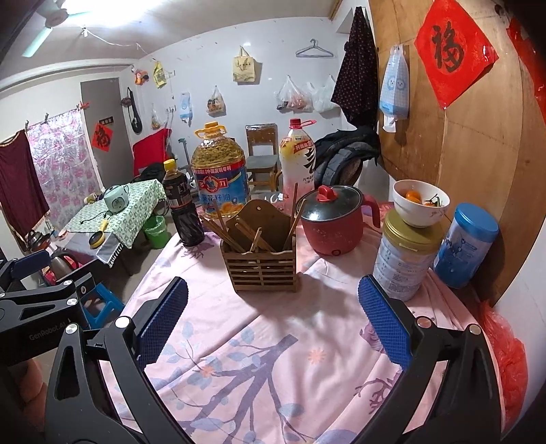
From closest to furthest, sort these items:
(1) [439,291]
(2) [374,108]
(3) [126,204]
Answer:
(1) [439,291] → (2) [374,108] → (3) [126,204]

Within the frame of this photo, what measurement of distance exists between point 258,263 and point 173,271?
287 millimetres

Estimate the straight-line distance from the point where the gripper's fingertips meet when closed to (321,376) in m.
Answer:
0.29

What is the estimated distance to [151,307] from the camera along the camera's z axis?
0.269 ft

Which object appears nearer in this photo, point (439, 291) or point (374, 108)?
point (439, 291)

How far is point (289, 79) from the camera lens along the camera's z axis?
80.25 inches

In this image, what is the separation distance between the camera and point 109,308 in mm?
1058

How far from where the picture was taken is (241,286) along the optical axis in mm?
448

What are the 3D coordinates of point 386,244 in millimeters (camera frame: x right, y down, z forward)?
(216, 49, 360)

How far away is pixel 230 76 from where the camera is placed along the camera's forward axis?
207.4 centimetres

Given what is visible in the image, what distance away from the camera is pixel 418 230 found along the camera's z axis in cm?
31.5

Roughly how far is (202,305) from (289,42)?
261.8 cm

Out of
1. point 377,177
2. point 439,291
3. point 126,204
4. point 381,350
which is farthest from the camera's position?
point 126,204

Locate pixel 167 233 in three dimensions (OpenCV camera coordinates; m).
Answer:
(-1.047, 0.151, 1.875)

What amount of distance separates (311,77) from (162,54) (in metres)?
2.01

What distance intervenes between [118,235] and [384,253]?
1701mm

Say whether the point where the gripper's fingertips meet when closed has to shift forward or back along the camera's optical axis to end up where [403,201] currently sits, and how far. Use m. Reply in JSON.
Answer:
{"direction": "forward", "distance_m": 0.170}

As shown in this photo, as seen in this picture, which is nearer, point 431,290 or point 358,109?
point 431,290

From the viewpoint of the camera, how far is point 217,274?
511 millimetres

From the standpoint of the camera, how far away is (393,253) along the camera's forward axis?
1.112ft

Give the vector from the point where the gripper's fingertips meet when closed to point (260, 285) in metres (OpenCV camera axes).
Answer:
(-0.030, 0.110, 0.312)

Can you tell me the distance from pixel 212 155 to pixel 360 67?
1004mm

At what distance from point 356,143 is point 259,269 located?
2.970 feet

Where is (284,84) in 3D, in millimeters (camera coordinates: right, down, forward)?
(122, -1548, 2085)

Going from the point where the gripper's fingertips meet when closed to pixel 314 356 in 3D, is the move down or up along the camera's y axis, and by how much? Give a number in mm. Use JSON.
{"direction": "down", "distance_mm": 210}

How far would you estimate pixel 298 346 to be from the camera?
1.095 ft
